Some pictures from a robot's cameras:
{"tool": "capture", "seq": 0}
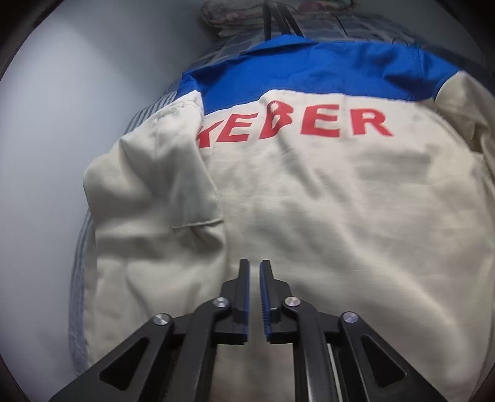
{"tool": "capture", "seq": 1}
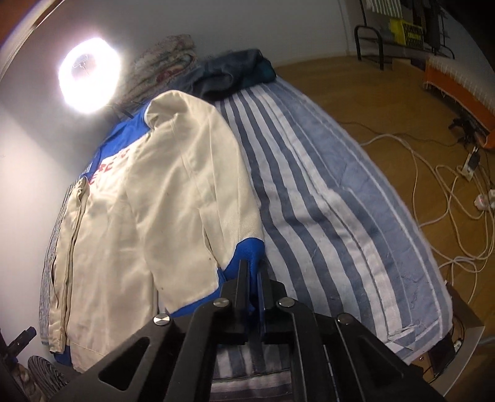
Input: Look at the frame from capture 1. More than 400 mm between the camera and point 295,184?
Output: No.
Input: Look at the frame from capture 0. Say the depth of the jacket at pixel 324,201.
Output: 126 mm.
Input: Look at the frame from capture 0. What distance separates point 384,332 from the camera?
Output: 77 mm.
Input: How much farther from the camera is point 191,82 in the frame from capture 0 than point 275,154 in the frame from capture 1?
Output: 71 mm.
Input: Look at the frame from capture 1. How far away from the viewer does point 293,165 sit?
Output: 205 mm.
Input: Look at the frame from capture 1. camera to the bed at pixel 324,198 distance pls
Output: 171 mm.
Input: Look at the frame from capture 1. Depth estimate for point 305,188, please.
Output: 185 mm.
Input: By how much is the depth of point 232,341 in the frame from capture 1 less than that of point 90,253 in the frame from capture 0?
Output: 132 mm.
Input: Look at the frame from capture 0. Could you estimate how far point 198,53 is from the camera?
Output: 581 mm.
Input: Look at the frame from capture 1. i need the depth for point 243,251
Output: 148 mm.
